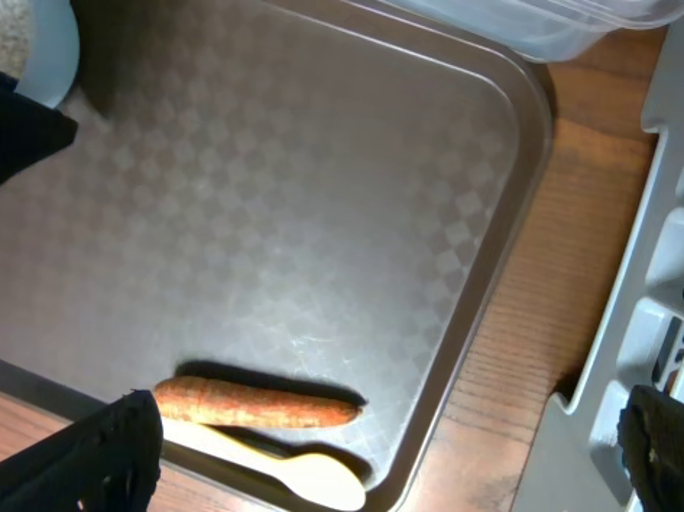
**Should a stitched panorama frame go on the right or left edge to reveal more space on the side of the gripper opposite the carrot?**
right

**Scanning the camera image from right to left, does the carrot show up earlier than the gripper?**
no

